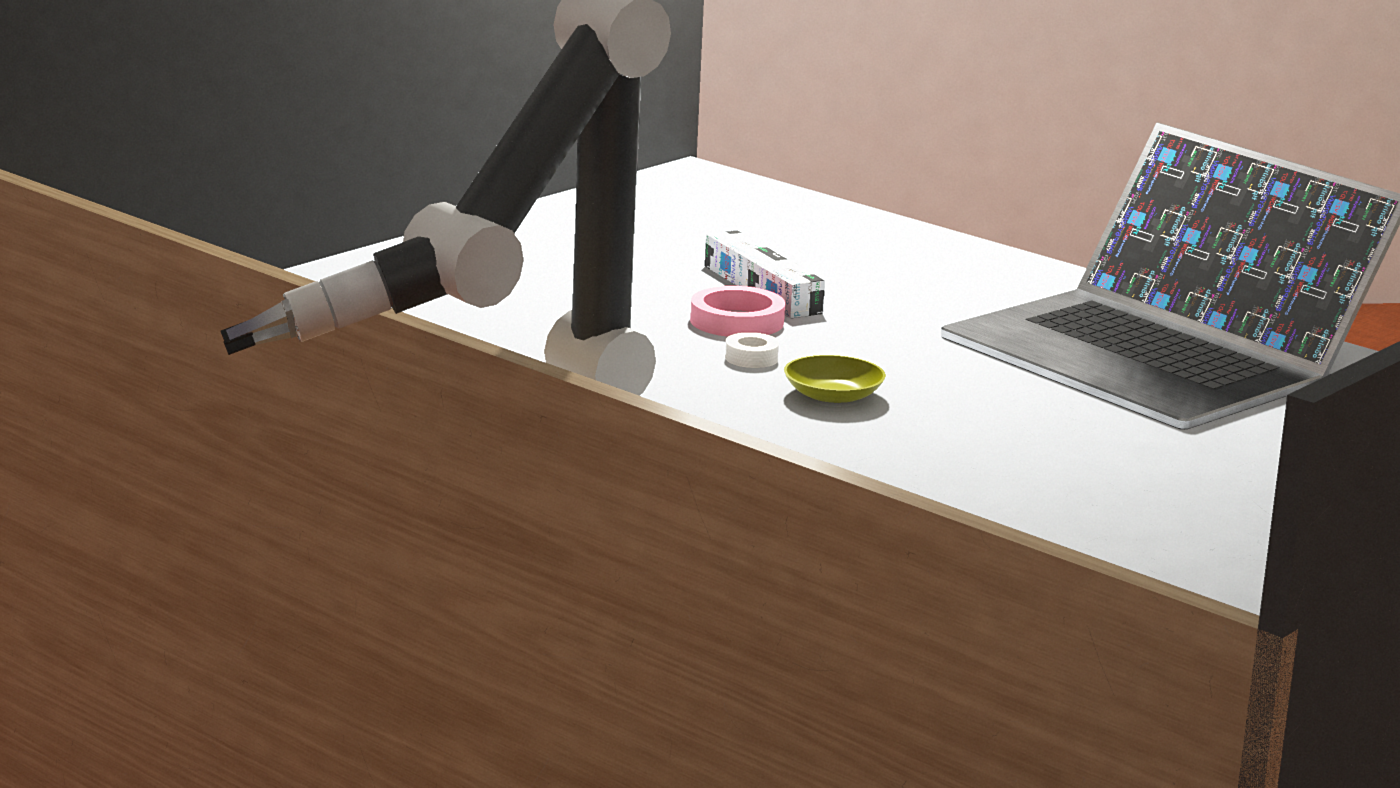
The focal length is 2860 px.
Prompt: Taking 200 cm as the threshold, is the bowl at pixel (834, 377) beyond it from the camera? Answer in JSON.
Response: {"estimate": true}

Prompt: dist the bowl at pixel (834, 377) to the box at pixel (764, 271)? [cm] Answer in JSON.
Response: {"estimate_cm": 26}

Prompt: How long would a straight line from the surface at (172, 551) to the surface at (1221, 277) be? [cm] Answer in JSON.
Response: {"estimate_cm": 118}

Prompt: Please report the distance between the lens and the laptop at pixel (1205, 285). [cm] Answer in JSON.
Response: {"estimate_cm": 315}

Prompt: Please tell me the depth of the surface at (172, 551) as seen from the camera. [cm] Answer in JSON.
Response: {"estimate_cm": 277}

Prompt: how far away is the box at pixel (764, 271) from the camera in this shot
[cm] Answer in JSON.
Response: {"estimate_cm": 319}

